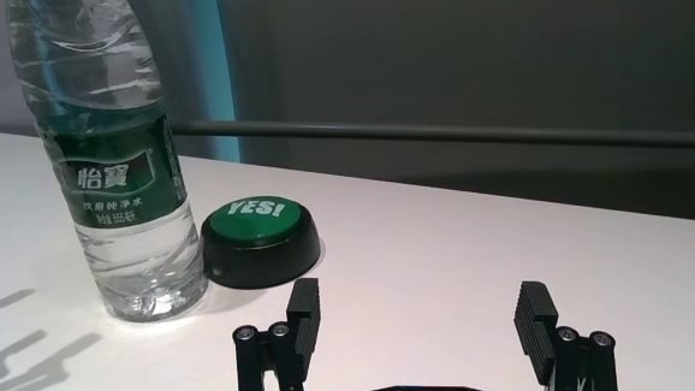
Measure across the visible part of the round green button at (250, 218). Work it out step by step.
Physical size ≈ 6.1 cm
Opposite edges: (211, 218), (300, 218)
Size in pixels = 300 - 211 = 89 px
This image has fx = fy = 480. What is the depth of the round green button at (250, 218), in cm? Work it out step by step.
Depth = focal length × physical size / size in pixels = 480 × 6.1 / 89 = 32.9 cm
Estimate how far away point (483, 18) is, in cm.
80.7
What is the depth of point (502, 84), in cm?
85.9
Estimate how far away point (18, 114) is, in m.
0.59
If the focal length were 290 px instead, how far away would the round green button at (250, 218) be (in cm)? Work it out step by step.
Depth = focal length × physical size / size in pixels = 290 × 6.1 / 89 = 19.9 cm
